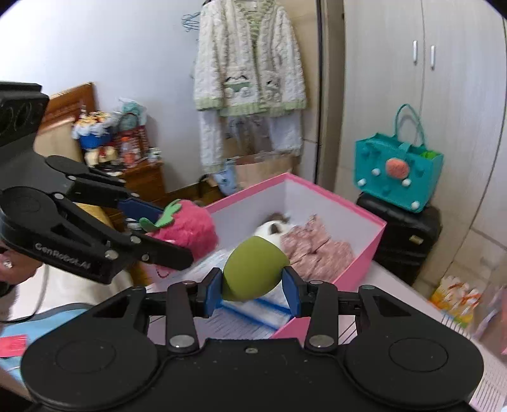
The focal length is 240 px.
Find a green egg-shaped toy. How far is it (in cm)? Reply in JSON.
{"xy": [252, 271], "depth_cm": 13.6}
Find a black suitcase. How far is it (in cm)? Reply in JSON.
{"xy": [409, 238], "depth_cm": 70.5}
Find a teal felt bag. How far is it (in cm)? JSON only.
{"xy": [400, 173], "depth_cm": 65.6}
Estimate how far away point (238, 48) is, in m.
0.844
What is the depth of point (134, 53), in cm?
105.0
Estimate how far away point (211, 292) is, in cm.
10.9
